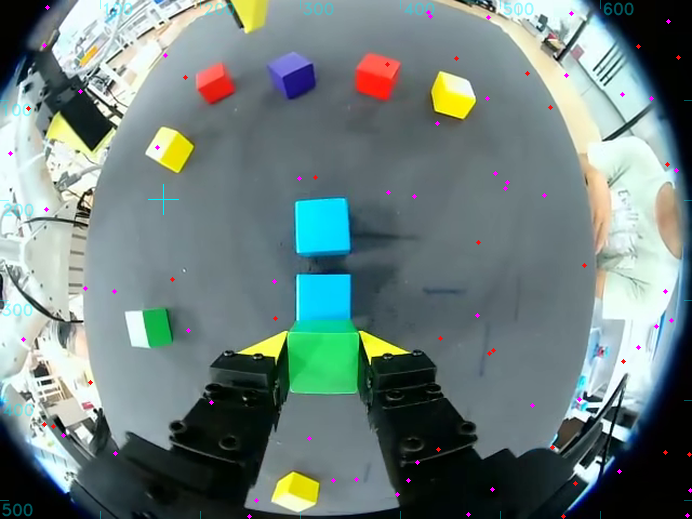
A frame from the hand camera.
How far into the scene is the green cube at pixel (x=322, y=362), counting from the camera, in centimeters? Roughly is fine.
9 centimetres
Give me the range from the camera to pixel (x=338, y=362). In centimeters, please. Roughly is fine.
9 centimetres
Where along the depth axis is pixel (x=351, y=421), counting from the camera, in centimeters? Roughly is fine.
14 centimetres
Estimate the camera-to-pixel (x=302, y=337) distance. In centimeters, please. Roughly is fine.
9 centimetres
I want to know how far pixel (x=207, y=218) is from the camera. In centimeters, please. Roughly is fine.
16 centimetres
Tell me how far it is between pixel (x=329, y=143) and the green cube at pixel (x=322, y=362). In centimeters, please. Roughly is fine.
15 centimetres
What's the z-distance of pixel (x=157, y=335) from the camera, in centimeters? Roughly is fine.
13 centimetres
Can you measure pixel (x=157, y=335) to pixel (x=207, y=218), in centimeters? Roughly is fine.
11 centimetres
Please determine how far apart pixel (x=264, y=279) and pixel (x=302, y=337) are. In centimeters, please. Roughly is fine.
7 centimetres
